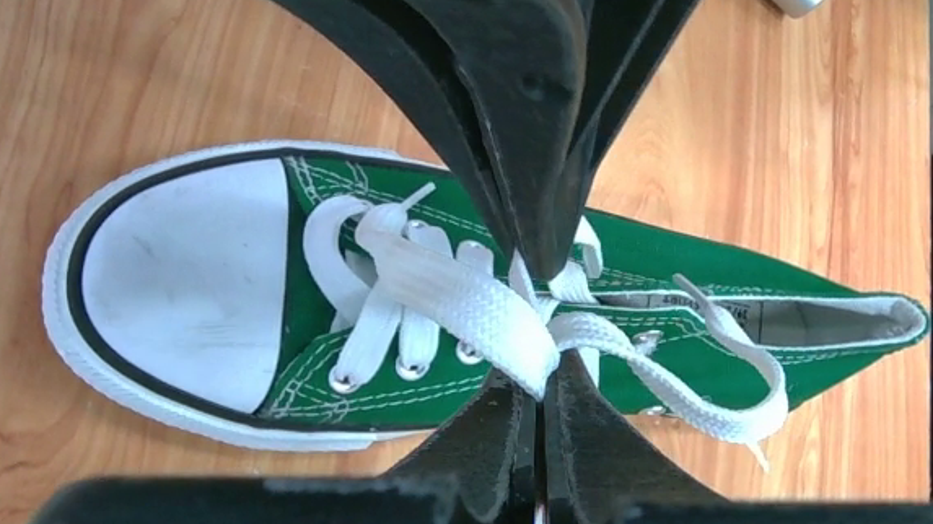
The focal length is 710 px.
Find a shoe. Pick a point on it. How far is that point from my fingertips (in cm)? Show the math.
Where the fingertips would meet: pixel (541, 348), depth ≈ 14.9 cm
Shoe: pixel (279, 306), depth ≈ 18.3 cm
Ahead = object depth − fingertip depth = 18.3 − 14.9 = 3.4 cm
Right of the fingertips ≈ -6.9 cm
Down from the fingertips ≈ -0.7 cm
Straight-line distance = √(ahead² + right² + down²) = √(3.4² + (-6.9)² + (-0.7)²) = 7.7 cm
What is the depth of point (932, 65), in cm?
38.7
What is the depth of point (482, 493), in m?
0.074
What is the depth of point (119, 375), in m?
0.172
